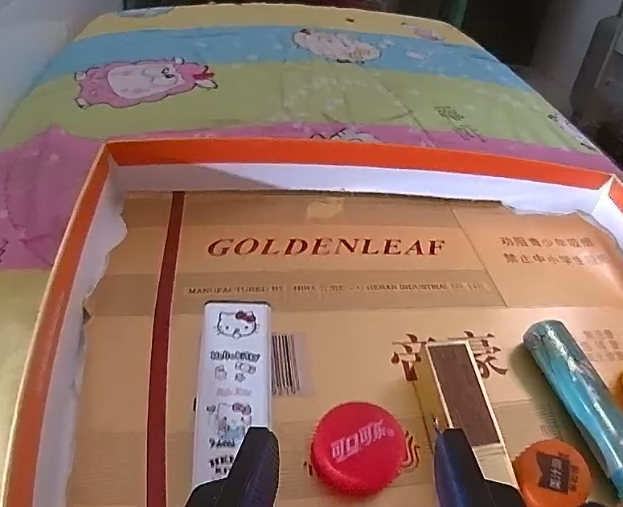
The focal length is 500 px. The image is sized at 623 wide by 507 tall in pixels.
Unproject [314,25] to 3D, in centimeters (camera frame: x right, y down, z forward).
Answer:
(-0.1, -26.5, 53.3)

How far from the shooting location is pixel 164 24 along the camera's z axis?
50.4 centimetres

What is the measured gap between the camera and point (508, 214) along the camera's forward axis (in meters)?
0.28

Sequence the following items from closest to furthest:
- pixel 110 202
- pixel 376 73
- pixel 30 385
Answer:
pixel 30 385
pixel 110 202
pixel 376 73

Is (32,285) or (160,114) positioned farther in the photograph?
(160,114)

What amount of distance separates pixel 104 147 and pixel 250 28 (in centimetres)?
34.0

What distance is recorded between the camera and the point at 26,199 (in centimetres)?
24.1

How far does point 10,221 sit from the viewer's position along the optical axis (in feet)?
0.75

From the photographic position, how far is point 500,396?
176mm

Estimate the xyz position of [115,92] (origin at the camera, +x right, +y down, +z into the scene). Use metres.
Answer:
(-0.153, -0.127, 0.352)

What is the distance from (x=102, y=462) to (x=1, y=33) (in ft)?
1.14

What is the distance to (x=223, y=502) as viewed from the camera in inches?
3.38

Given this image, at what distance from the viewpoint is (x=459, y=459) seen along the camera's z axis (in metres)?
0.10

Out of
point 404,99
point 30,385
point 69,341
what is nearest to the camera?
point 30,385

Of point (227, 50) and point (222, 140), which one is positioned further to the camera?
point (227, 50)

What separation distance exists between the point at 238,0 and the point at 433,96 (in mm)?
1539

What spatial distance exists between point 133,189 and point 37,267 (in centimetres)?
6.4

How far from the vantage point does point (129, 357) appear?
17.2cm

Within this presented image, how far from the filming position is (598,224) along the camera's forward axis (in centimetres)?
27.7

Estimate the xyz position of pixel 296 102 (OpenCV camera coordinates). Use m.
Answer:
(-0.013, -0.111, 0.355)

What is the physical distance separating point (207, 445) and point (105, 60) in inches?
15.51

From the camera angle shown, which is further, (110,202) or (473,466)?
(110,202)
